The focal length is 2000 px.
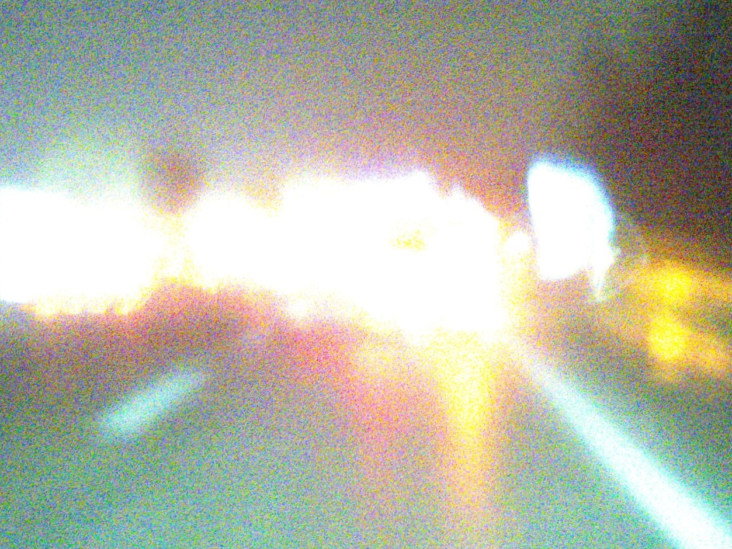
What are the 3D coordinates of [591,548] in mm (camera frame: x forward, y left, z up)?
(9832, -1111, -1339)

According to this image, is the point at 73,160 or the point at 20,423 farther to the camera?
the point at 73,160

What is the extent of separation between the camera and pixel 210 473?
12.5 meters

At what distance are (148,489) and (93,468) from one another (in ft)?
3.57

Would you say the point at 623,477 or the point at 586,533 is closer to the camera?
the point at 586,533

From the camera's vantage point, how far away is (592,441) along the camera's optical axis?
1492cm

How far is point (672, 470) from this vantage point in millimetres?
12959

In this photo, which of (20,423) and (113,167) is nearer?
(20,423)

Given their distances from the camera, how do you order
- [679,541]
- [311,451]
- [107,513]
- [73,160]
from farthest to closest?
[73,160]
[311,451]
[107,513]
[679,541]

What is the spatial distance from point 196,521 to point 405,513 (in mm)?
1176

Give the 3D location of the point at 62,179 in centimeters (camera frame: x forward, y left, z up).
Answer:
(5005, 755, 234)

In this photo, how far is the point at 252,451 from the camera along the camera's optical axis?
14.0 meters

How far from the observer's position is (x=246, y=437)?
1490cm

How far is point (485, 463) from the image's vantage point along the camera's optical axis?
534 inches

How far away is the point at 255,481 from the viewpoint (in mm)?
12455

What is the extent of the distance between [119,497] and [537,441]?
12.2 ft

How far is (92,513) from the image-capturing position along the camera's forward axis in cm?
1091

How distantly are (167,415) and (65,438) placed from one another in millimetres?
2265

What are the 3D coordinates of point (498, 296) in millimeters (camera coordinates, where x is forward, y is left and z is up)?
(26544, -1752, -286)

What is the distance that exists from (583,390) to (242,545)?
10.4m

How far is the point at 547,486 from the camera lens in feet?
39.5

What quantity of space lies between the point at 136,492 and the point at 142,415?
502 cm

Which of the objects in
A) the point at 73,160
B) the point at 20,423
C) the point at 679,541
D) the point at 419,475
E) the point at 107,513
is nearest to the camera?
the point at 679,541
